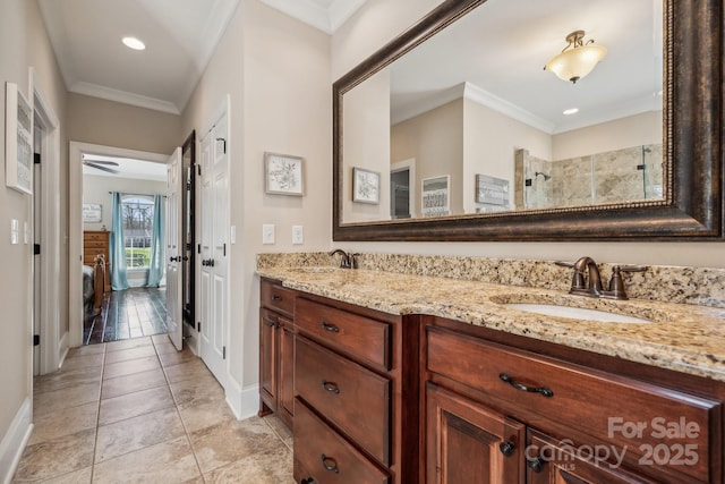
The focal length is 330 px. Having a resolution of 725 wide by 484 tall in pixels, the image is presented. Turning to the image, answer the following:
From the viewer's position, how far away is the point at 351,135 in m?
2.25

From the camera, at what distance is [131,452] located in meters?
1.71

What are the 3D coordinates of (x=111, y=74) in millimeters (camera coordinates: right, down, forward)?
(-2443, -1632, 3225)

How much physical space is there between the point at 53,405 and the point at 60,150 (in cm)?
226

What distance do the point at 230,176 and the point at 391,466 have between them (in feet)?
6.42

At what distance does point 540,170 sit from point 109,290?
7.95 meters

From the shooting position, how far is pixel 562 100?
1264mm

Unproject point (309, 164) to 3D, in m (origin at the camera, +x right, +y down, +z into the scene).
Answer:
(-0.37, -0.54, 2.31)

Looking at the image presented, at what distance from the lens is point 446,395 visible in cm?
90

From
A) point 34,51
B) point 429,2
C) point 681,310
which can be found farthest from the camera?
point 34,51

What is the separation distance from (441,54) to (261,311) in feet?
5.74

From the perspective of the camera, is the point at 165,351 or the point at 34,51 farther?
the point at 165,351

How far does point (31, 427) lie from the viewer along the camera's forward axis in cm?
186

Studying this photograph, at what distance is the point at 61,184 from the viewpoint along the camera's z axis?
320cm

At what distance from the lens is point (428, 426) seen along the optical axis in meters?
0.94

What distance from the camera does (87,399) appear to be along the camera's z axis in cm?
226

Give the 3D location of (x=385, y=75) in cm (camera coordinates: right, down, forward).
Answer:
(14, -99, 197)

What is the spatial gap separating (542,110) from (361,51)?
4.25ft

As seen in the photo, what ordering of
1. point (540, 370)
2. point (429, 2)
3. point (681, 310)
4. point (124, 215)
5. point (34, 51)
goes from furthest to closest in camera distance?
point (124, 215)
point (34, 51)
point (429, 2)
point (681, 310)
point (540, 370)

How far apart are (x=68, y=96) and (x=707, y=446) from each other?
4.92 meters

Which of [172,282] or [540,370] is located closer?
[540,370]

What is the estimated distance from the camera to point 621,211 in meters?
1.05

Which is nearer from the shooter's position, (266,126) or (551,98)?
(551,98)
